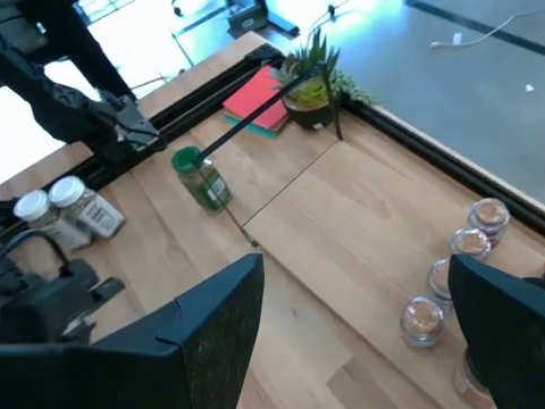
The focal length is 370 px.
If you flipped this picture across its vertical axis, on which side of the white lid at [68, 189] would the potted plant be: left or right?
left
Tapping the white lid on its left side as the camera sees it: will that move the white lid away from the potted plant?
no
